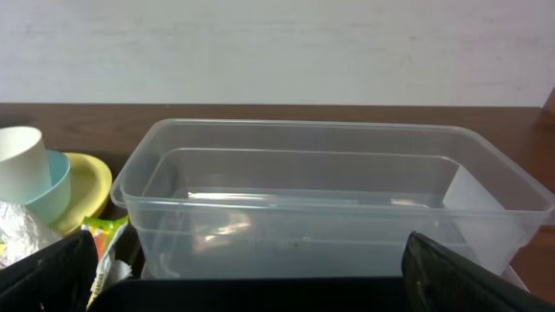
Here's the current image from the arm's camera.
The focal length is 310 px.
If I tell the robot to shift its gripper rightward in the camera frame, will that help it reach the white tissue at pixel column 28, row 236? no
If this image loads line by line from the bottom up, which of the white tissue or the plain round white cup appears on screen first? the white tissue
